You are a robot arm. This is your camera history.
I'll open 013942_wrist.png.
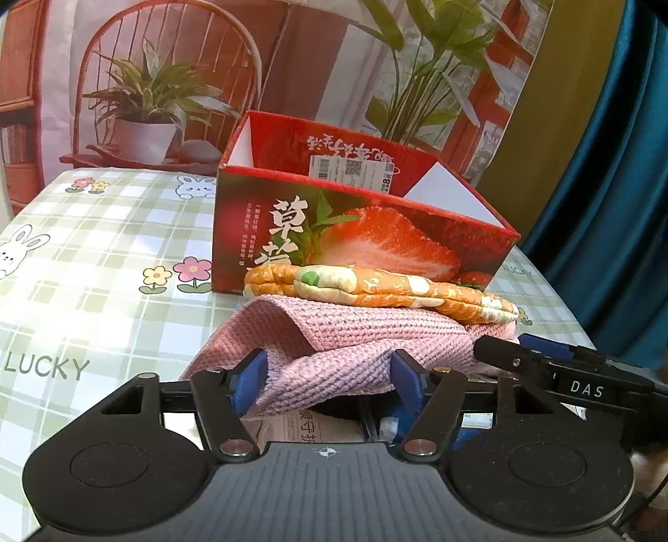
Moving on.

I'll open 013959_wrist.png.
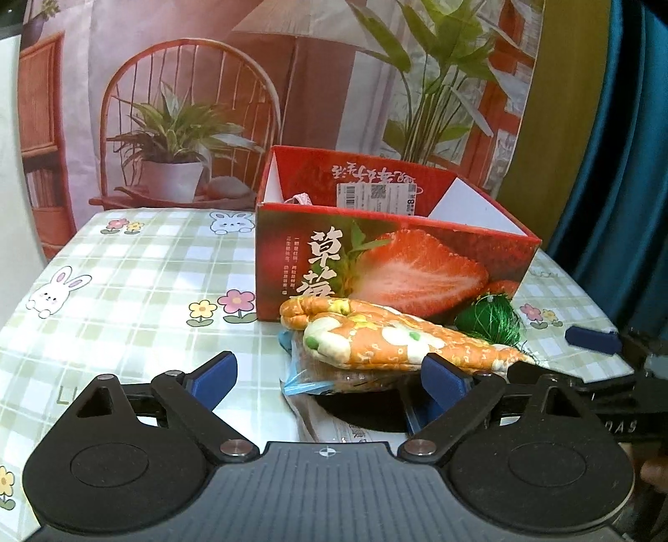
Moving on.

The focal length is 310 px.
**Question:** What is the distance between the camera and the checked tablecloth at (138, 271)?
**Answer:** 34.3 cm.

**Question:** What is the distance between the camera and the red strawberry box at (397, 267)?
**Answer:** 28.9 cm.

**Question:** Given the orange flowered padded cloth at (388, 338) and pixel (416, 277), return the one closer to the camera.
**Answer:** The orange flowered padded cloth at (388, 338).

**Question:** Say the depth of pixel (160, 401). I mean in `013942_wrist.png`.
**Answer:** 7.9 cm.

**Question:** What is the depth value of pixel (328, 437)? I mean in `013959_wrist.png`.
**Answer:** 21.4 cm.

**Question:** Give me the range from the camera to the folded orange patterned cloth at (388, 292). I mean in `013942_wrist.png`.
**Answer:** 17.2 cm.

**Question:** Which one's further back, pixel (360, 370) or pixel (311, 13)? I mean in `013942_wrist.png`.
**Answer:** Pixel (311, 13).

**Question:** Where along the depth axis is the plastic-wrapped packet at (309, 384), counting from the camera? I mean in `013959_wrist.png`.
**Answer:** 19.4 cm.

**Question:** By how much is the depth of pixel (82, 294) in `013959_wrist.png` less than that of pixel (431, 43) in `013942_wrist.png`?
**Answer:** 14.2 cm.

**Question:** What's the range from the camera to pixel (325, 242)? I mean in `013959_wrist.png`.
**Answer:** 26.5 cm.

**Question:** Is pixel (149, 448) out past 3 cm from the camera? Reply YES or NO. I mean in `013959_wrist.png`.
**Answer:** YES.

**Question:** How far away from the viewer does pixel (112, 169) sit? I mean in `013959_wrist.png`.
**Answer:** 52.9 cm.

